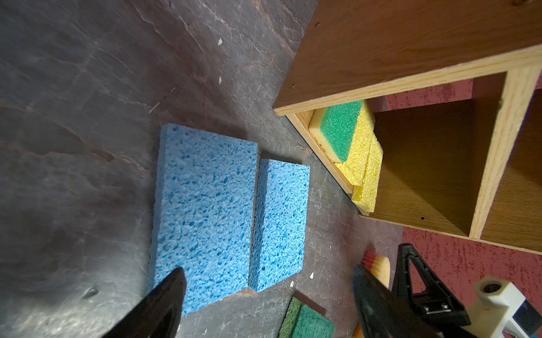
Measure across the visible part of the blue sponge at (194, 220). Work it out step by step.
Actual size ≈ 7.6 cm
Opposite edges: (154, 217), (251, 226)
Size in the image = √((251 − 154)² + (226 − 217)²) = 97 px
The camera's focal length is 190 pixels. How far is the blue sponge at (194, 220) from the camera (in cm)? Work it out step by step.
Distance = focal length × actual size ÷ size in the image = 190 × 7.6 ÷ 97 = 14.9 cm
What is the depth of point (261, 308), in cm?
20.6
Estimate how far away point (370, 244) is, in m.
0.47
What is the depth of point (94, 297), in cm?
10.8
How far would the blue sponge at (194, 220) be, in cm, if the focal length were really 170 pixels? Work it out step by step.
Distance = focal length × actual size ÷ size in the image = 170 × 7.6 ÷ 97 = 13.3 cm
